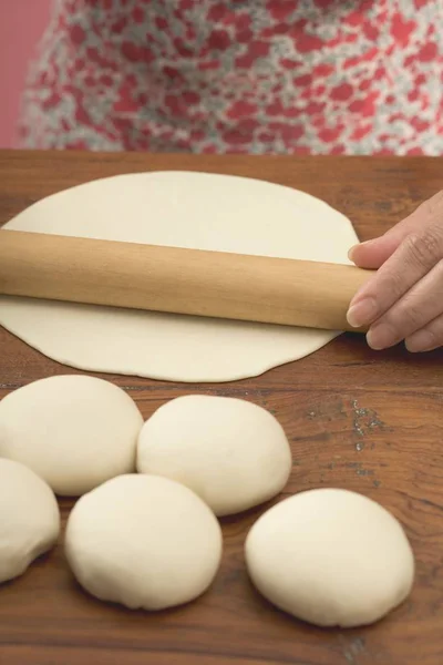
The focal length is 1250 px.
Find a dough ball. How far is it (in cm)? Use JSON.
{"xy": [330, 558], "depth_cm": 53.4}
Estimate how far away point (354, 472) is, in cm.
61.8
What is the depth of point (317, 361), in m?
0.694
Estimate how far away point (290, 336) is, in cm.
71.2
